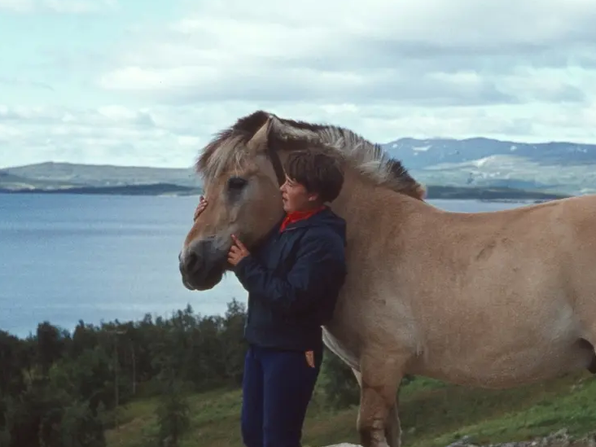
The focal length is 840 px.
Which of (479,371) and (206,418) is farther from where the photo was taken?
(206,418)

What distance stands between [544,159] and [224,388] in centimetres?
1888

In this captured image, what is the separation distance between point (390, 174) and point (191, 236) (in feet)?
3.82

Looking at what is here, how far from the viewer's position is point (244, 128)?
15.2 feet

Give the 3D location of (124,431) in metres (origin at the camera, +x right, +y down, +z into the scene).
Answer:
(-5.07, 6.13, 24.90)

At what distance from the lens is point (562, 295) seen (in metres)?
4.13

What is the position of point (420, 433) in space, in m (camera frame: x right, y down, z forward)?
(2.87, 4.92, 19.35)

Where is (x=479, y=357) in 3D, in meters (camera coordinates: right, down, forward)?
(0.95, 0.70, 4.30)

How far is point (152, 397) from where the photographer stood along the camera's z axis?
84.9 feet

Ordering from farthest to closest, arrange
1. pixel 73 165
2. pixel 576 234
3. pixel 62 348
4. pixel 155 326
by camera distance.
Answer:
pixel 155 326 → pixel 62 348 → pixel 73 165 → pixel 576 234

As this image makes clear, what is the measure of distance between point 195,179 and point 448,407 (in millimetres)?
16668

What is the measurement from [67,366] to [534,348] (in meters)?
18.5

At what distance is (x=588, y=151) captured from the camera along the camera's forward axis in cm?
1045

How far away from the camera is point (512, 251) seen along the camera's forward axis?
4.23 metres

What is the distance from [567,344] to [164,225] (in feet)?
43.1

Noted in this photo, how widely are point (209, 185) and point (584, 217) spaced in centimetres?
196

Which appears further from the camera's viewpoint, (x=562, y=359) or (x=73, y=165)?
(x=73, y=165)

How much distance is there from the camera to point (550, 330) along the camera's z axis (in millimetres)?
4153

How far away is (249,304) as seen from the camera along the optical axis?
14.0 ft

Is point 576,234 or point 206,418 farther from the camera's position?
point 206,418

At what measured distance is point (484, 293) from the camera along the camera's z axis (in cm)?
424

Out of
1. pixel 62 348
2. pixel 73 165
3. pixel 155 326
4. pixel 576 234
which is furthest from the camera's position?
pixel 155 326

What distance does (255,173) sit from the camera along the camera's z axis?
4.45 metres
